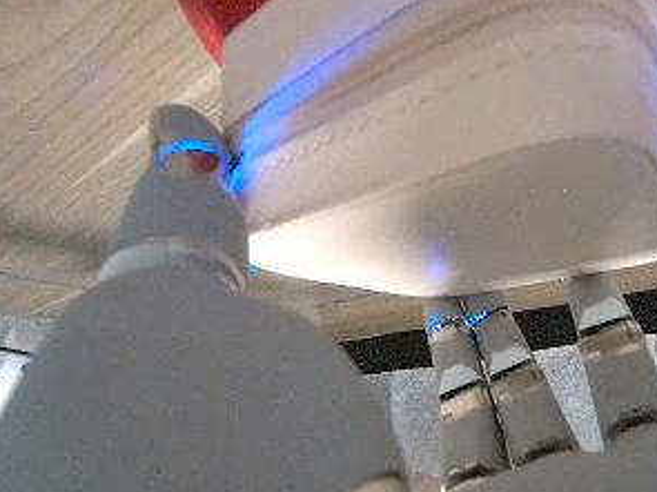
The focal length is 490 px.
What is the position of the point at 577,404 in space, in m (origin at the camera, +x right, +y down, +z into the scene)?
(0.343, 0.197, 0.609)

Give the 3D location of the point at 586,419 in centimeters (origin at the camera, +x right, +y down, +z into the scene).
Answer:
(34.9, 21.3, 59.4)

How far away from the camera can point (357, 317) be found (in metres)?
0.82

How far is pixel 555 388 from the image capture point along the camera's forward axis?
640 mm

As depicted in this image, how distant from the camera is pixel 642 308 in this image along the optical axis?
610 mm

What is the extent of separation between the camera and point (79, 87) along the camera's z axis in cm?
30.3

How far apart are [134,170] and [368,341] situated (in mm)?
700

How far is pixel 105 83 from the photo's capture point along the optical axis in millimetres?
297

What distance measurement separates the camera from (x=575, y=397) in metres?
0.61

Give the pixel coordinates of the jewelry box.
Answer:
(466, 116)

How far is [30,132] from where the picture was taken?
34.8 cm

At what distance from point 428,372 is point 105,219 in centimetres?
54.0

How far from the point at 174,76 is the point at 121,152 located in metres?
0.10

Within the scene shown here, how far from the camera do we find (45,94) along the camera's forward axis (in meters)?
0.31

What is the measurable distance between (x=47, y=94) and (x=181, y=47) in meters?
0.09

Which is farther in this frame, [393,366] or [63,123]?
[393,366]
